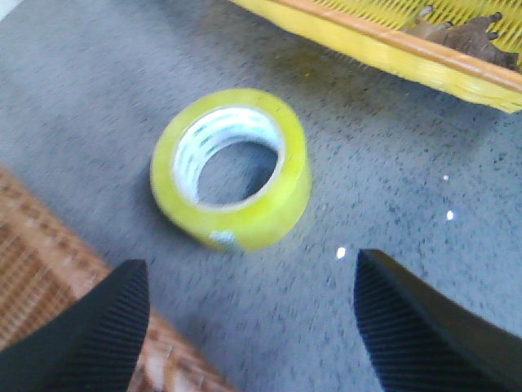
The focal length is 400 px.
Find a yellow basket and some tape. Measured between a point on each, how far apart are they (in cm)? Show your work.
Yellow basket: at (360, 28), depth: about 28.9 cm
Tape: at (227, 118), depth: about 30.0 cm
Offset across the image: about 11.5 cm
Depth offset = 30.0 - 28.9 = 1.1 cm
Distance = sqrt(offset across the image^2 + depth offset^2) = sqrt(11.5^2 + 1.1^2) = 11.6 cm
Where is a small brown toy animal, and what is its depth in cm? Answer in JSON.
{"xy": [470, 38], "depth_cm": 29.4}
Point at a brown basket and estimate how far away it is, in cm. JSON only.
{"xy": [41, 247], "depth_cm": 26.0}
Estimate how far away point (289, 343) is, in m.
0.27
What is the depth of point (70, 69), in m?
0.43
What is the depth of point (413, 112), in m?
0.31
